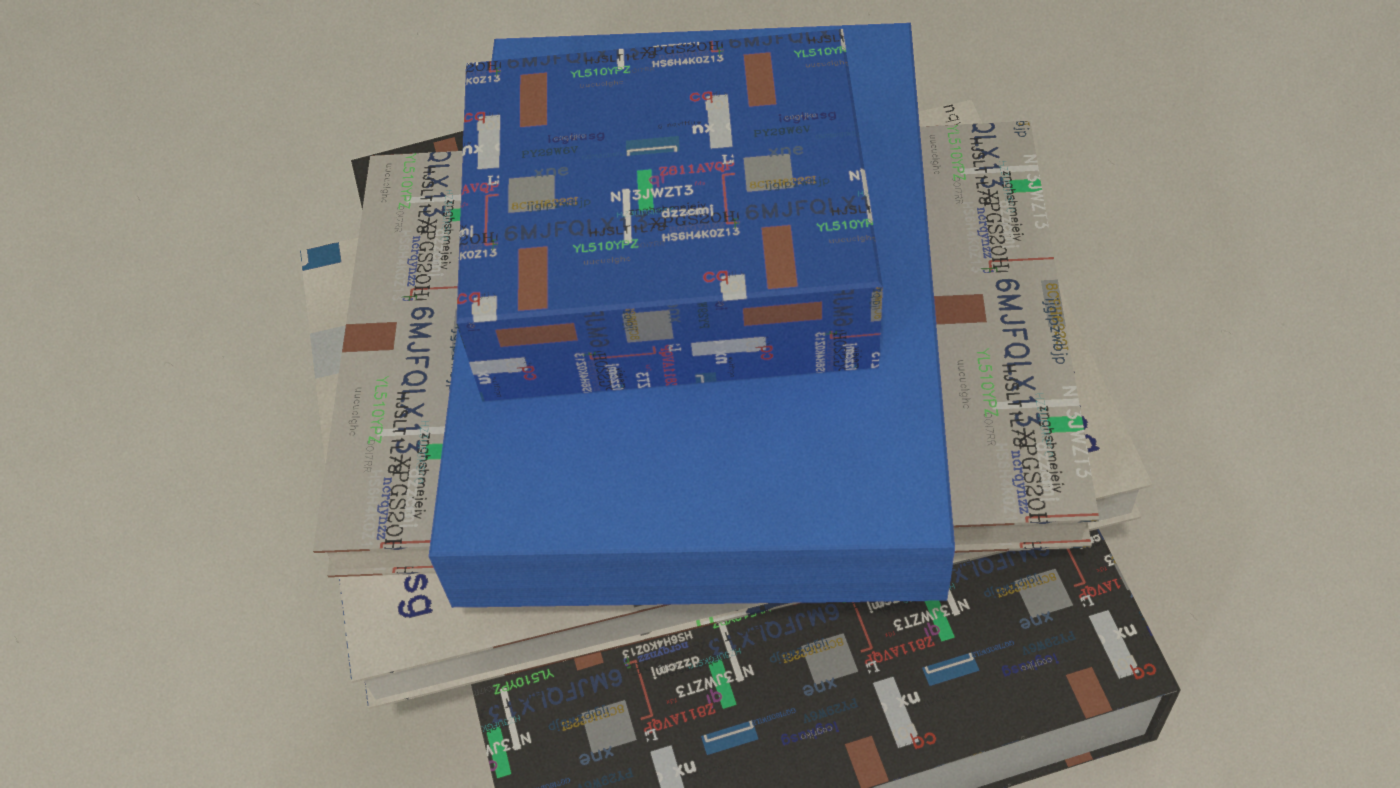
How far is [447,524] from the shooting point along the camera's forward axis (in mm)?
324

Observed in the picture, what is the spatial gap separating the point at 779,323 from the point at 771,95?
0.056 meters

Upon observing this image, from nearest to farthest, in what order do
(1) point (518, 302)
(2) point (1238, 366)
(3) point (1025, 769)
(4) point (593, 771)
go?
(1) point (518, 302) → (4) point (593, 771) → (3) point (1025, 769) → (2) point (1238, 366)

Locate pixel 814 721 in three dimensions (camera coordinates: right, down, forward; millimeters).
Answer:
(26, 74, 353)

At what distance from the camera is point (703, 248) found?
0.321 metres

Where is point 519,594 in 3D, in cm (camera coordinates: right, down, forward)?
(-3.9, 4.3, 33.5)

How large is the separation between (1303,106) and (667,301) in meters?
0.271

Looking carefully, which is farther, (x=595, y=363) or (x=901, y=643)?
(x=901, y=643)

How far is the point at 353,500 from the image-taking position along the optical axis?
1.178ft

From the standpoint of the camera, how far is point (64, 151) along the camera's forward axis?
1.684 ft

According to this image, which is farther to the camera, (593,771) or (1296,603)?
(1296,603)

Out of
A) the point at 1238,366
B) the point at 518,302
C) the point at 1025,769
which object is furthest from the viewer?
the point at 1238,366

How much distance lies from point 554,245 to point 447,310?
0.237ft

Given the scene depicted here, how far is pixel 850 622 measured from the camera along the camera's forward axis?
366mm

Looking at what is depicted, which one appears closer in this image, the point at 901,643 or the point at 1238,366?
the point at 901,643

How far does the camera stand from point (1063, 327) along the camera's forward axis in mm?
373

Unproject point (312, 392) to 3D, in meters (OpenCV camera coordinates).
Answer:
(-0.113, 0.000, 0.452)

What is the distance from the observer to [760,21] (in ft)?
1.723

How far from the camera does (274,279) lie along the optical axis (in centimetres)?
47.7

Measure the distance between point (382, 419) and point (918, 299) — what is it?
130 millimetres

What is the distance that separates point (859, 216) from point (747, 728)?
119 mm

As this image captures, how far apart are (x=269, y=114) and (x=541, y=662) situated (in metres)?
0.242

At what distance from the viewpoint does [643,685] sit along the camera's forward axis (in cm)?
36.0
